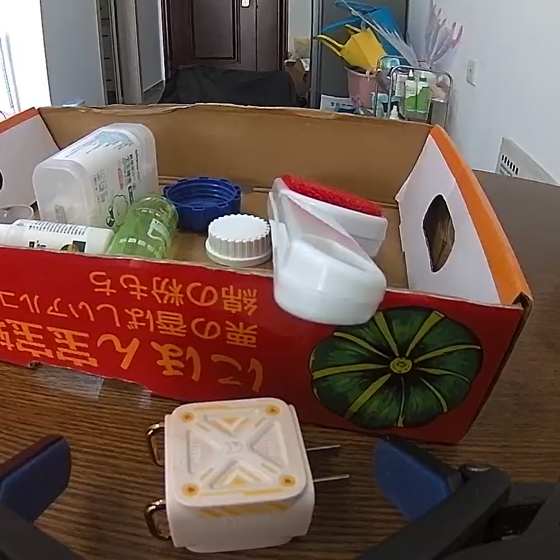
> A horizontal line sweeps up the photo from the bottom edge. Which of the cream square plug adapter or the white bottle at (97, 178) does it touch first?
the cream square plug adapter
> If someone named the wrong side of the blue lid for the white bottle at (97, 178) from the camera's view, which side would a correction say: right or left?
left
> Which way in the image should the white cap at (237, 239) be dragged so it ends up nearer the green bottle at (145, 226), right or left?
left
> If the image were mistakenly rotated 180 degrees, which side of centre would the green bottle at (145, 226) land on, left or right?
right
